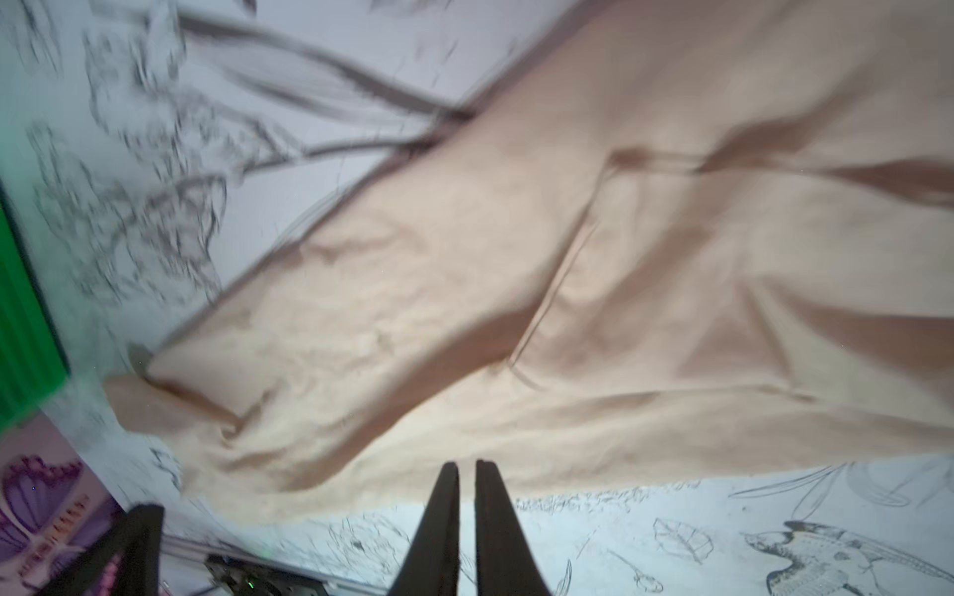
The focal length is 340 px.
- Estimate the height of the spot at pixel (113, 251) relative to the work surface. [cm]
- About 0.0 cm.
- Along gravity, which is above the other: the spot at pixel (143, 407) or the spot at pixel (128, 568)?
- The spot at pixel (128, 568).
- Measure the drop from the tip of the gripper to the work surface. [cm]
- About 11.2 cm.
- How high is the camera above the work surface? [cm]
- About 17.2 cm.
